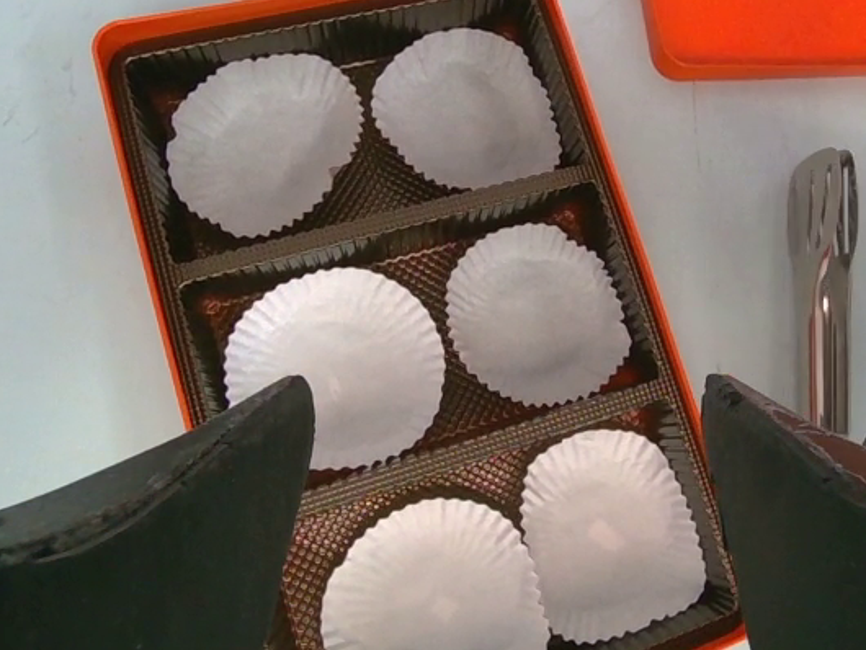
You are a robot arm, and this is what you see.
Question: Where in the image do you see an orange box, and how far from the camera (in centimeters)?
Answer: x=128, y=38, 29.4 cm

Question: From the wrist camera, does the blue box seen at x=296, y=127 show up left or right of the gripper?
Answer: There isn't a blue box in this view.

